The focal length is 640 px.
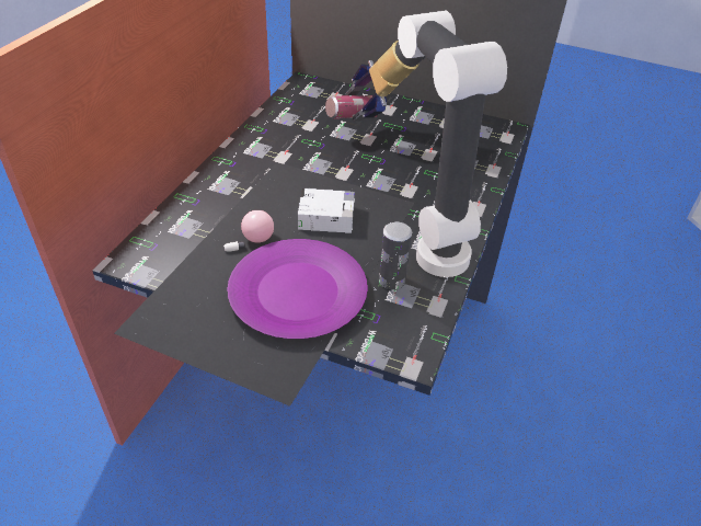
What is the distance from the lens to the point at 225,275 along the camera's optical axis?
1248 mm

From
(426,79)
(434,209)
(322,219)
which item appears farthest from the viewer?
(426,79)

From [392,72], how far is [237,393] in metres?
1.037

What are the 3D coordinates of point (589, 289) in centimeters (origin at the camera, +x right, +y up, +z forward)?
(84.9, -9.5, 225.4)

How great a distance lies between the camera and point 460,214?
3.902ft

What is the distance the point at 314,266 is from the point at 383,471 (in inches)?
28.82

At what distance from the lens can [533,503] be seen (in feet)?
5.471

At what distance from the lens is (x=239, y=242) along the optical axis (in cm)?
129.7

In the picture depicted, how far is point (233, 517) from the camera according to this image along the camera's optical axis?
1.611m

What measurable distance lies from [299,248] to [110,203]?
1.473ft

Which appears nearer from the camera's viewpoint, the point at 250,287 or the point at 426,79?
the point at 250,287

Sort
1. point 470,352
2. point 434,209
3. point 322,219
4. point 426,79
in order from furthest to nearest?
point 470,352, point 426,79, point 322,219, point 434,209

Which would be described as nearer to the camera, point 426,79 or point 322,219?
point 322,219

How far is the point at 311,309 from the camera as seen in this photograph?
118.6cm

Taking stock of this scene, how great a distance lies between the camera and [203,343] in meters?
1.123

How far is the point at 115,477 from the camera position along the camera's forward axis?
1.678 m

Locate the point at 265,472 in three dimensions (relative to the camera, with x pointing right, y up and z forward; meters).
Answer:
(-0.227, -0.562, 1.703)

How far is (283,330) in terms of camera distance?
1133 millimetres

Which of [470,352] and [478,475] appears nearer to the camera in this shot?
[478,475]

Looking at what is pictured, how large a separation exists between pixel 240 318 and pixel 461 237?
0.443 m

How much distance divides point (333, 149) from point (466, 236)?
1.667ft

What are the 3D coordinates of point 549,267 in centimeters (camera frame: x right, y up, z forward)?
(72.9, -1.8, 232.9)

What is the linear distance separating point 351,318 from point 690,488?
1.189 metres
